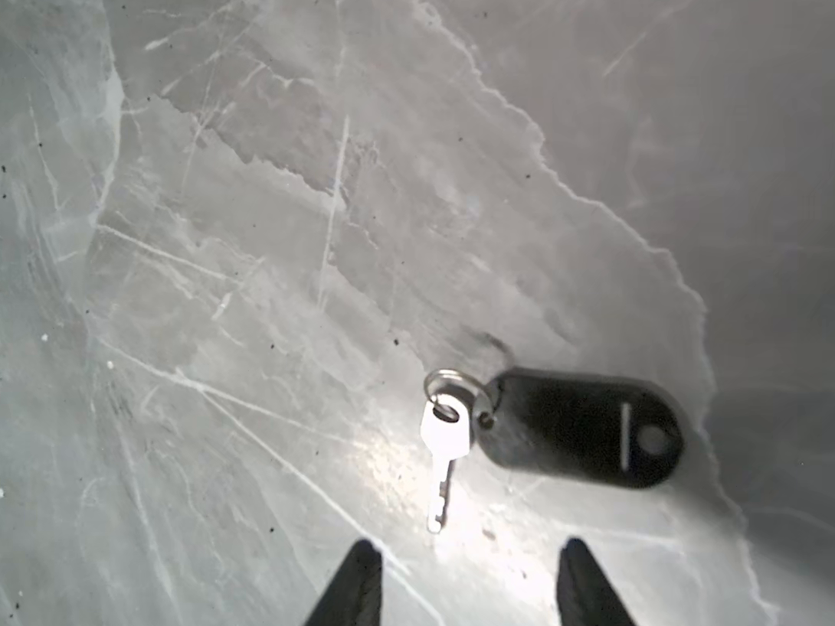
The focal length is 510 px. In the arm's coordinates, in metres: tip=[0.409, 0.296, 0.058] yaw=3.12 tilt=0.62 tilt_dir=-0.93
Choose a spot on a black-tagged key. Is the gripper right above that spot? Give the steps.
Black-tagged key: at (538, 424)
Going straight down, the gripper lands at: (519, 488)
Gap right in the image ≈ 0.006 m
Gap up in the image ≈ 0.016 m
Image right, in the arm's axes = (cos(yaw), sin(yaw)) = (cos(3.12), sin(3.12)) = (-1.000, 0.022)
Image up, in the arm's axes = (-sin(yaw), cos(yaw)) = (-0.022, -1.000)
Move = gap right × image right + gap up × image up = 0.006 × (-1.000, 0.022) + 0.016 × (-0.022, -1.000) = (-0.006, -0.016) m
Target = tip + move = (0.409, 0.296) + (-0.006, -0.016) = (0.403, 0.280) m
Distance to move = √((-0.006)² + (-0.016)²) = 0.017 m
Lined up (within 0.02 m)? 0.017 < 0.02, so yes
